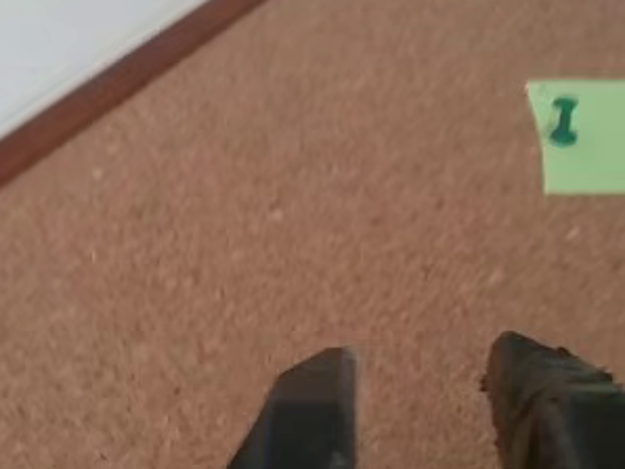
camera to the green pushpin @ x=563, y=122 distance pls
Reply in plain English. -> From where the picture was taken, the green pushpin @ x=563, y=122 is about 23.8cm away.
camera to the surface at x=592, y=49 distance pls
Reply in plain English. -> From where the picture was taken, the surface at x=592, y=49 is about 26.8cm away.
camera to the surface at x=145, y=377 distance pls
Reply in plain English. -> From where the picture was taken, the surface at x=145, y=377 is about 18.7cm away.
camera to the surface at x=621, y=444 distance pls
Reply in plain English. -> From where the picture was taken, the surface at x=621, y=444 is about 7.2cm away.
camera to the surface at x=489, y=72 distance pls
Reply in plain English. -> From where the picture was taken, the surface at x=489, y=72 is about 26.4cm away.
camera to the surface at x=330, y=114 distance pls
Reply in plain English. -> From where the picture was taken, the surface at x=330, y=114 is about 25.7cm away.
